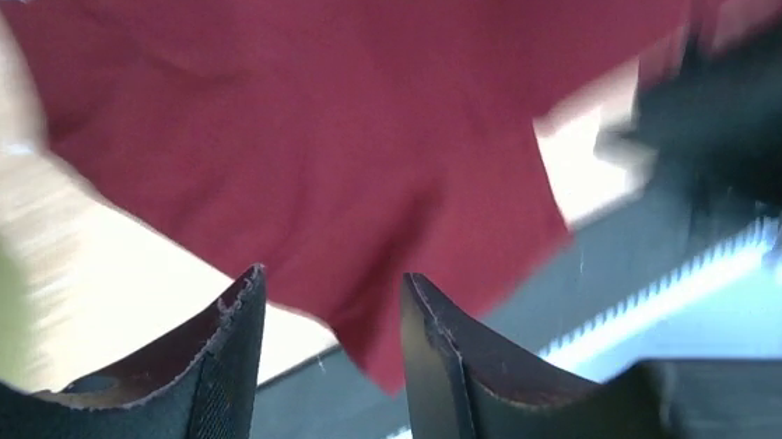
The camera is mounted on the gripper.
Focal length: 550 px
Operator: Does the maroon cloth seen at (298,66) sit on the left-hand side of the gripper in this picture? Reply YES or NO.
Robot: YES
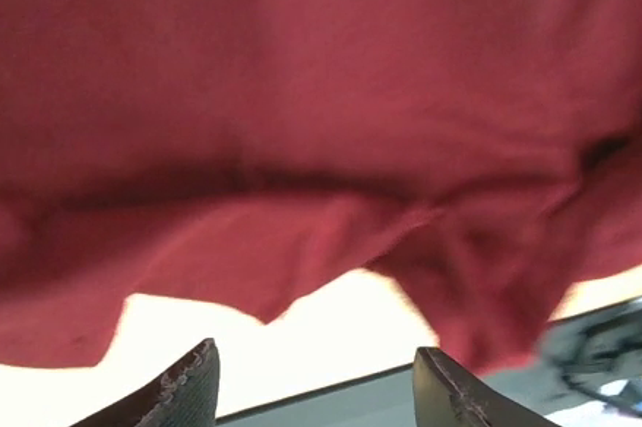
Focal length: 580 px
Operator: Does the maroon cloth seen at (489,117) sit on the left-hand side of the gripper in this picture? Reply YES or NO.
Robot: NO
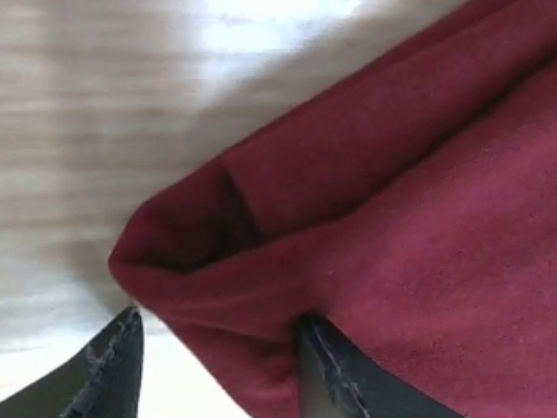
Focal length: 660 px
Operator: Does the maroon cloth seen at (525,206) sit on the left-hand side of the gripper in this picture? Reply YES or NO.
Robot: NO
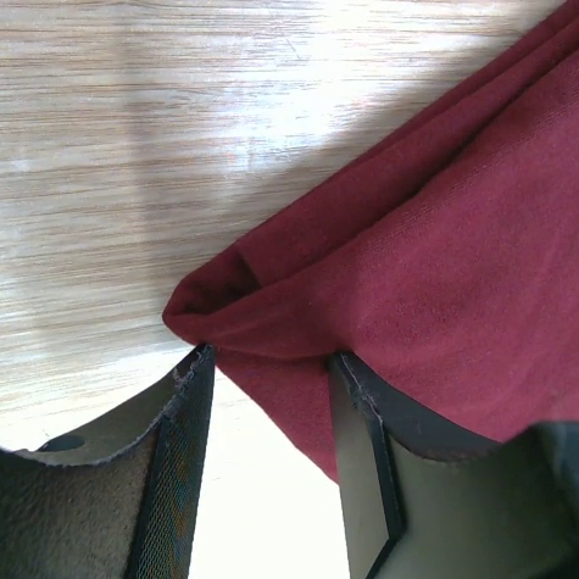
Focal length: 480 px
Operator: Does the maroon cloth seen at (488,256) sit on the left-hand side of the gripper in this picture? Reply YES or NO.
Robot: NO
